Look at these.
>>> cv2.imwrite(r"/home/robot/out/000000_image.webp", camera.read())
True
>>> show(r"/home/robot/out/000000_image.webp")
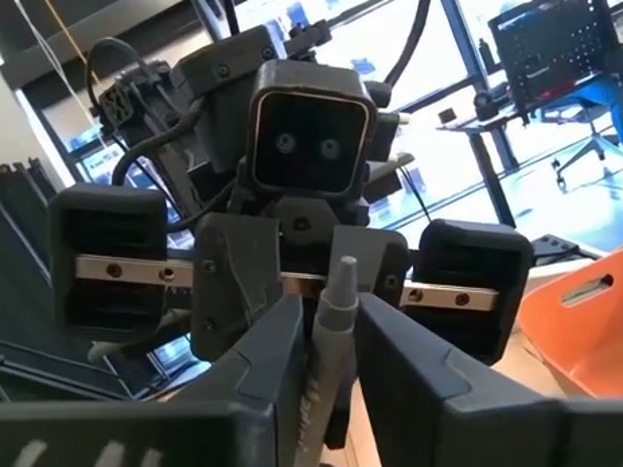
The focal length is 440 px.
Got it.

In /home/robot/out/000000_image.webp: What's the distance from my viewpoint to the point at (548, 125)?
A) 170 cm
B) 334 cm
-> B)
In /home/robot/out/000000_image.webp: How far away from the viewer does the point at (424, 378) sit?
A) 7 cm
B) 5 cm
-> A)
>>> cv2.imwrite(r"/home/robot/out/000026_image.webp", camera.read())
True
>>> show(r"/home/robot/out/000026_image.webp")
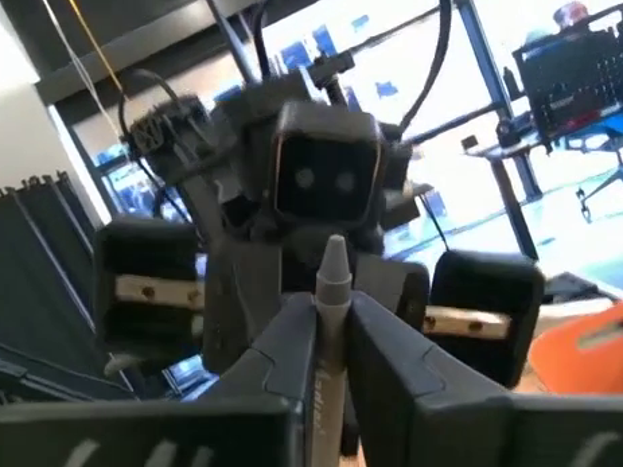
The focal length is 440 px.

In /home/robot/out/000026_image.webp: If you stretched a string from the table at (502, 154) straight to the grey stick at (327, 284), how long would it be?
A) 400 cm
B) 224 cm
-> B)
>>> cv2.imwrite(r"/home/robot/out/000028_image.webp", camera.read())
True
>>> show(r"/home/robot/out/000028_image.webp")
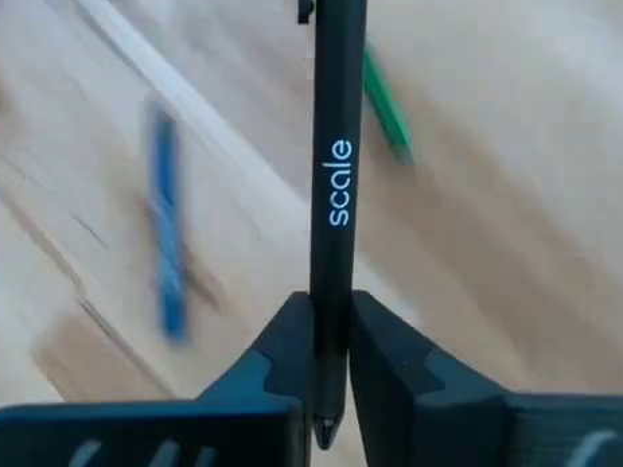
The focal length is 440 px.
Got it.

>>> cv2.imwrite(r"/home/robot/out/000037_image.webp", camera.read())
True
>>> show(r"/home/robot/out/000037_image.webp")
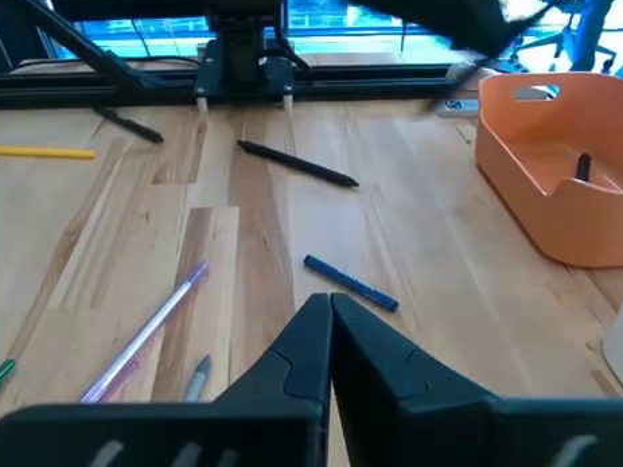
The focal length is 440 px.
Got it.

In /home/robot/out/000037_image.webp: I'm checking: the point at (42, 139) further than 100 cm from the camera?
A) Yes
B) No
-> B)
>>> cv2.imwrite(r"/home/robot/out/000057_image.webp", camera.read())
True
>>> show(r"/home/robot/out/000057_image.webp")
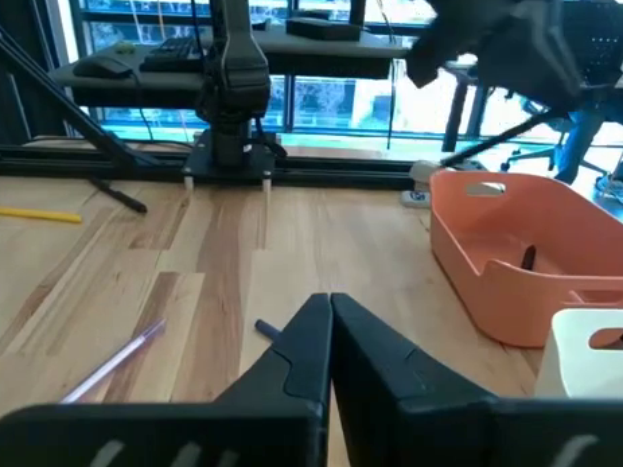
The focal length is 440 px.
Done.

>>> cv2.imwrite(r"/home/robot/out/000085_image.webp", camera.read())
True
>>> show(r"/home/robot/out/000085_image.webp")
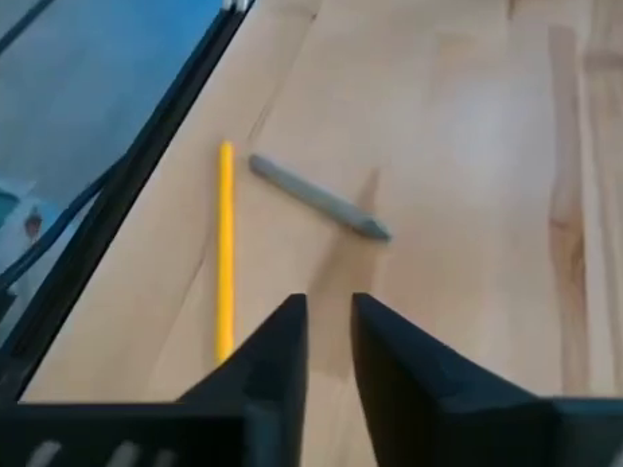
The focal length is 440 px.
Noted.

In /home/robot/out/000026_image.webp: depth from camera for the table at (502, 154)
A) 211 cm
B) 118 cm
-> A)
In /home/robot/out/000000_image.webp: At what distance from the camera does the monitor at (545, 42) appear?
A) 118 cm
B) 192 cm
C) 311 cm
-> B)
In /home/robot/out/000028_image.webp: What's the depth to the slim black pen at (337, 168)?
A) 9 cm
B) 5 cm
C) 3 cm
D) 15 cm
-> A)
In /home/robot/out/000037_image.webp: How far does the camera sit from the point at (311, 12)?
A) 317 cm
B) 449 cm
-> A)
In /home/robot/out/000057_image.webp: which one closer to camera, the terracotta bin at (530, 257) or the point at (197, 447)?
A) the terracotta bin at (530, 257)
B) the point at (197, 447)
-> B)
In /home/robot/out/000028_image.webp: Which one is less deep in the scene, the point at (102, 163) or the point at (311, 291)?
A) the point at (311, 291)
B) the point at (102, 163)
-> A)
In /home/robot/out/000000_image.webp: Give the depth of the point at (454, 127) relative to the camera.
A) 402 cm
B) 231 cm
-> B)
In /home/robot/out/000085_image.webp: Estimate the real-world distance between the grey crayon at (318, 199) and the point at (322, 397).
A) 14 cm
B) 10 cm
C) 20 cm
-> B)
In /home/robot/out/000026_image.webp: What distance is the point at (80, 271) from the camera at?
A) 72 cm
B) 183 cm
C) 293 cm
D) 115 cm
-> C)
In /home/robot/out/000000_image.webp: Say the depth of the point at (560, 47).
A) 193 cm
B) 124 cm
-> A)
